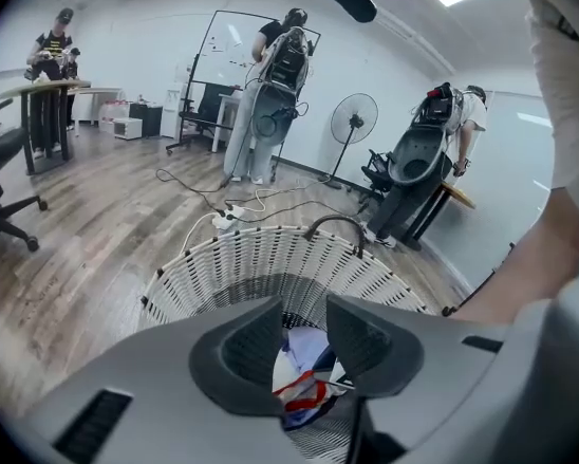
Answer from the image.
The estimated depth of the point at (336,186) from the camera is 236 centimeters.
The pedestal fan @ (354,121) sits 189 centimeters from the camera.
The white power strip @ (225,221) appears at a camera distance of 85 centimeters.
The pedestal fan @ (354,121) and the white power strip @ (225,221) are 225 centimeters apart.
The z-distance from the camera to the point at (224,190) is 117 centimeters.
